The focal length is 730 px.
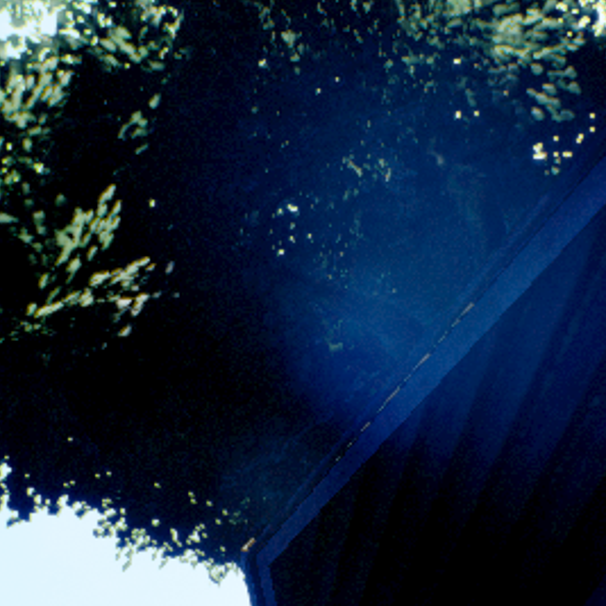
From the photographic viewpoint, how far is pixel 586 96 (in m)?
24.2

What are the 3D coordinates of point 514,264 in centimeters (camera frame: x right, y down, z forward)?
(94, -15, 327)

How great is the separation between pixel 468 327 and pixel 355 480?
6.89 feet

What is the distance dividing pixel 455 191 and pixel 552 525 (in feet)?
58.3

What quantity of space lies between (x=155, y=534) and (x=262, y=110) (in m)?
12.8

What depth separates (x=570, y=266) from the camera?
366 cm

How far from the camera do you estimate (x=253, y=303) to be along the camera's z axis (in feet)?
63.0

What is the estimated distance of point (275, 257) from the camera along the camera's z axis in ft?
57.2

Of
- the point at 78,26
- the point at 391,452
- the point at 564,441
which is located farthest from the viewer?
the point at 78,26

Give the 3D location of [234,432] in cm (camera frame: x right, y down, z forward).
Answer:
(-191, 378, 2044)

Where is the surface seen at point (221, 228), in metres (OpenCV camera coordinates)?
(-1.97, -1.69, 18.44)

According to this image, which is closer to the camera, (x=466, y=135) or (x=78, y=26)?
(x=78, y=26)

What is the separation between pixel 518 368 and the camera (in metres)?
4.03

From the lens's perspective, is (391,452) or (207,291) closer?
(391,452)

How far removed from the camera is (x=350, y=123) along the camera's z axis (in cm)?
1698

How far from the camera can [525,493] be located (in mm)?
4273

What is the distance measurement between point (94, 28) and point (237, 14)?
10.9ft

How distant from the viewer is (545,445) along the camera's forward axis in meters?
4.07

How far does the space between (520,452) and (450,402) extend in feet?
1.70

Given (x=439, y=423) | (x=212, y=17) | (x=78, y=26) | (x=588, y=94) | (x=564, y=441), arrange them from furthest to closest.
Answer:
(x=588, y=94)
(x=78, y=26)
(x=212, y=17)
(x=439, y=423)
(x=564, y=441)

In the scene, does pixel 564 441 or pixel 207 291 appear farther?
pixel 207 291

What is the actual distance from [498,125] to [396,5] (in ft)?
28.6

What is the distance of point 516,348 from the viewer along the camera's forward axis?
400 centimetres
